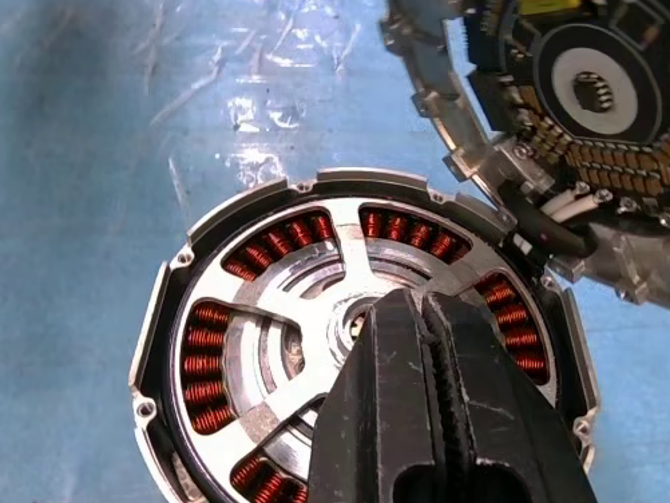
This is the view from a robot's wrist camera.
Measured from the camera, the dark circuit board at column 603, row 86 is 8.1 centimeters away.
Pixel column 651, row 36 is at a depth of 6.9 centimeters.
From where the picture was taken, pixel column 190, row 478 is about 9.3 centimeters away.
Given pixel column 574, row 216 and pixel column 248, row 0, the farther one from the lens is pixel column 248, row 0.
